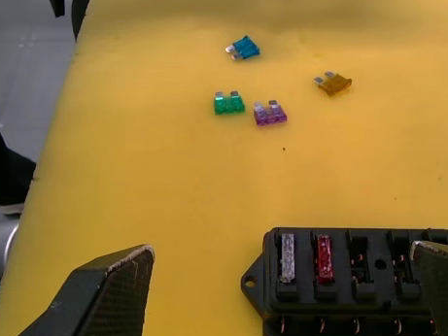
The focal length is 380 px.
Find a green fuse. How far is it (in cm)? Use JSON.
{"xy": [224, 105], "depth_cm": 25.1}
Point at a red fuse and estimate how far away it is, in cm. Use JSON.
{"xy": [324, 243], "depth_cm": 17.4}
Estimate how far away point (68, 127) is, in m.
0.26
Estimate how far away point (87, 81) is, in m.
0.29
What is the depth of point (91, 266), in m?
0.08
